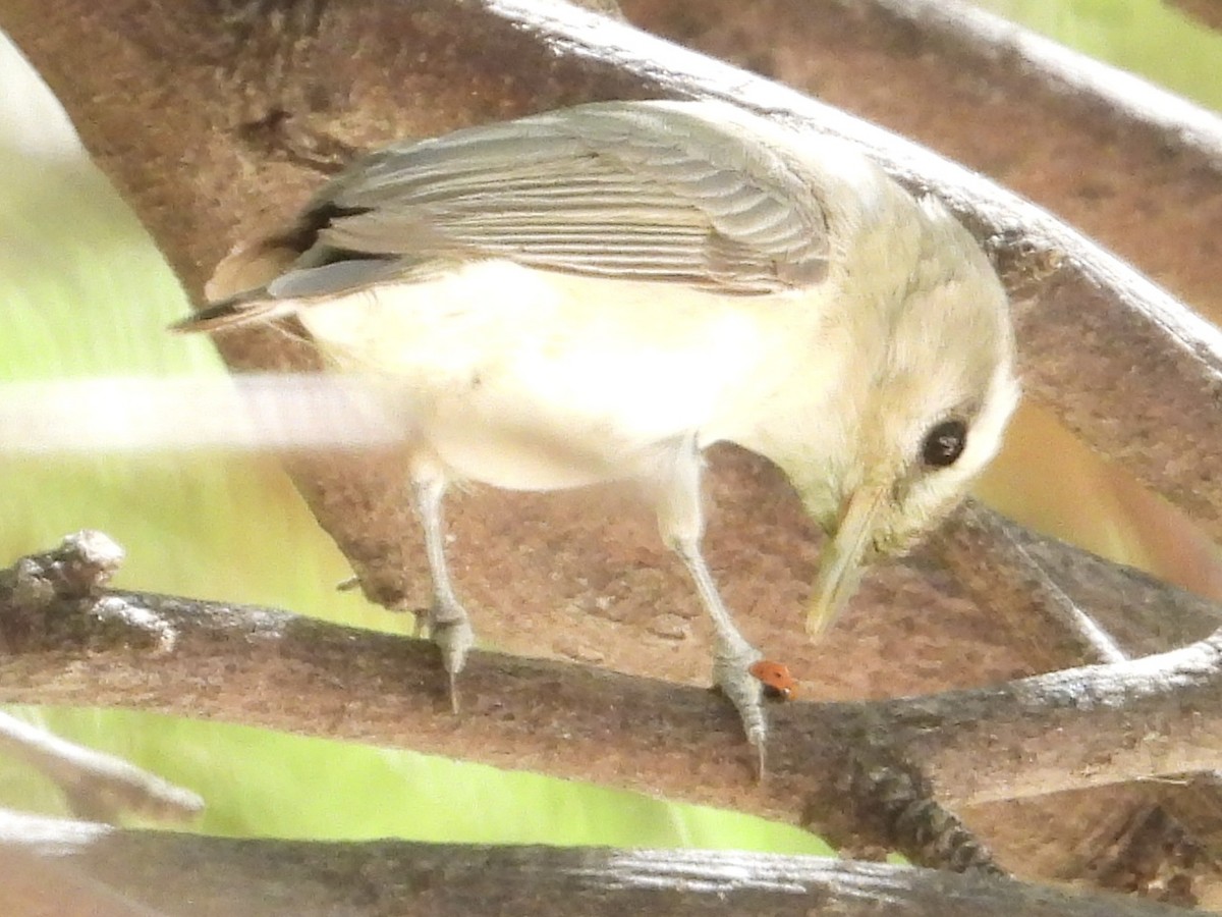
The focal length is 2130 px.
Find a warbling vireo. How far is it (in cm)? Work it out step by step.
Pixel: (658, 328)
Endpoints: (236, 255), (1012, 395)
Span in pixels = √((1012 - 236)² + (395 - 255)²) = 789 px
Actual span ≈ 8.7 cm
Depth = focal length · actual span / span in pixels = 2130 · 8.7 / 789 = 23.5 cm
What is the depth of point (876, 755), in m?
0.211
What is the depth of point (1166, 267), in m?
0.327
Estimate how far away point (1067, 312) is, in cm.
25.4
